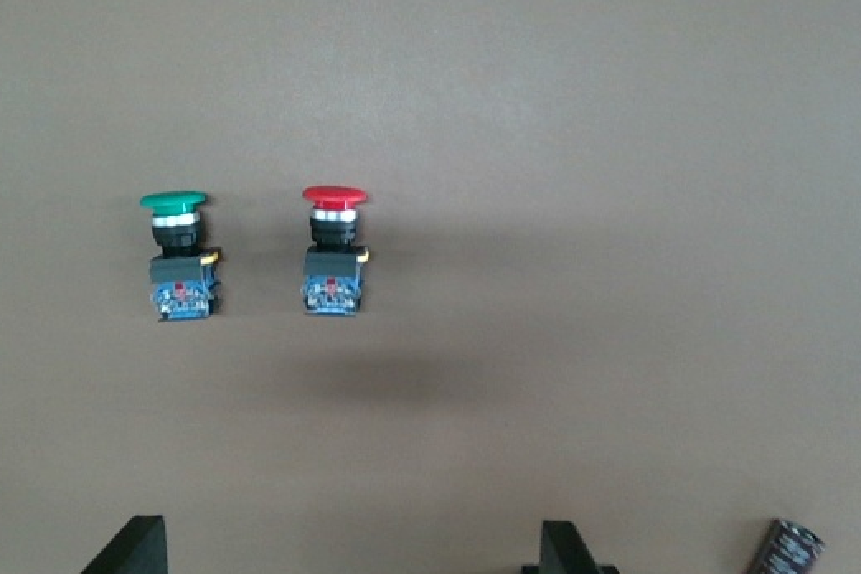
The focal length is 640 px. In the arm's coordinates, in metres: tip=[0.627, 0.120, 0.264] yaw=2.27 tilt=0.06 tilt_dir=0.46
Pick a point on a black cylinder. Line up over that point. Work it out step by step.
Black cylinder: pixel (781, 568)
Where the gripper would land: (387, 322)
Gap right in the image ~ 0.273 m
Gap up in the image ~ -0.177 m
Image right, in the arm's axes = (cos(yaw), sin(yaw)) = (cos(2.27), sin(2.27)) = (-0.644, 0.765)
Image up, in the arm's axes = (-sin(yaw), cos(yaw)) = (-0.765, -0.644)
Move = gap right * image right + gap up * image up = 0.273 * (-0.644, 0.765) + (-0.177) * (-0.765, -0.644) = (-0.040, 0.323) m
Goal = tip + move = (0.627, 0.120) + (-0.040, 0.323) = (0.587, 0.443) m
Length of the move = sqrt((-0.040)**2 + 0.323**2) = 0.325 m
Lined up to begin with (within 0.02 m)? 0.325 >= 0.02, so no
